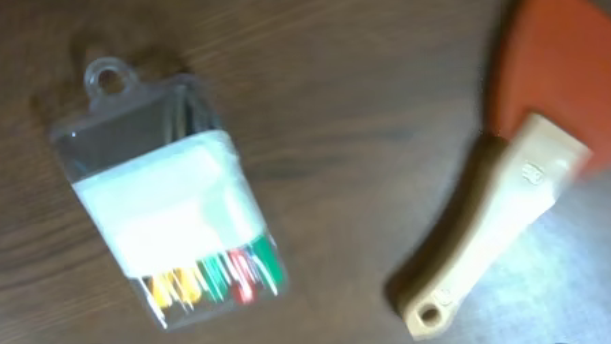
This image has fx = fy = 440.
Hey, how wide's the container at (149,157)?
Answer: about 7.0 cm
Measure longest side of the container at (149,157).
Answer: about 13.9 cm
Straight-line distance, the container at (149,157) to the orange blade at (581,75)?
Answer: about 19.9 cm
